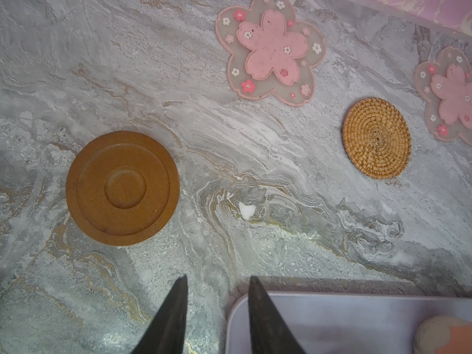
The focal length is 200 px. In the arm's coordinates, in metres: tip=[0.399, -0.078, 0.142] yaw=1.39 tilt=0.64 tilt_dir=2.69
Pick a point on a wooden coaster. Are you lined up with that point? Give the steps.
Wooden coaster: pixel (123, 177)
Spot straight below the gripper: (195, 240)
Offset right in the picture ≈ -0.078 m
Offset up in the picture ≈ 0.063 m
Picture right, in the arm's axes = (cos(yaw), sin(yaw)) = (cos(1.39), sin(1.39)) = (0.180, 0.984)
Picture up, in the arm's axes = (-sin(yaw), cos(yaw)) = (-0.984, 0.180)
Move = offset right * picture right + offset up * picture up = -0.078 * (0.180, 0.984) + 0.063 * (-0.984, 0.180) = (-0.076, -0.065) m
Goal = tip + move = (0.399, -0.078) + (-0.076, -0.065) = (0.323, -0.143) m
Length of the move = sqrt((-0.076)^2 + (-0.065)^2) = 0.100 m
Lined up (within 0.02 m)? 0.100 >= 0.02, so no
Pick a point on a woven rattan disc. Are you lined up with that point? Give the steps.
Woven rattan disc: pixel (376, 138)
Spot straight below the gripper: (195, 240)
Offset right in the picture ≈ 0.245 m
Offset up in the picture ≈ 0.120 m
Picture right, in the arm's axes = (cos(yaw), sin(yaw)) = (cos(1.39), sin(1.39)) = (0.180, 0.984)
Picture up, in the arm's axes = (-sin(yaw), cos(yaw)) = (-0.984, 0.180)
Move = offset right * picture right + offset up * picture up = 0.245 * (0.180, 0.984) + 0.120 * (-0.984, 0.180) = (-0.074, 0.263) m
Goal = tip + move = (0.399, -0.078) + (-0.074, 0.263) = (0.325, 0.185) m
Length of the move = sqrt((-0.074)^2 + 0.263^2) = 0.273 m
Lined up (within 0.02 m)? 0.273 >= 0.02, so no
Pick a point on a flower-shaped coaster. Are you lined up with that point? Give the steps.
Flower-shaped coaster: pixel (274, 44)
Spot straight below the gripper: (195, 240)
Offset right in the picture ≈ 0.101 m
Offset up in the picture ≈ 0.234 m
Picture right, in the arm's axes = (cos(yaw), sin(yaw)) = (cos(1.39), sin(1.39)) = (0.180, 0.984)
Picture up, in the arm's axes = (-sin(yaw), cos(yaw)) = (-0.984, 0.180)
Move = offset right * picture right + offset up * picture up = 0.101 * (0.180, 0.984) + 0.234 * (-0.984, 0.180) = (-0.212, 0.142) m
Goal = tip + move = (0.399, -0.078) + (-0.212, 0.142) = (0.187, 0.064) m
Length of the move = sqrt((-0.212)^2 + 0.142^2) = 0.255 m
Lined up (within 0.02 m)? 0.255 >= 0.02, so no
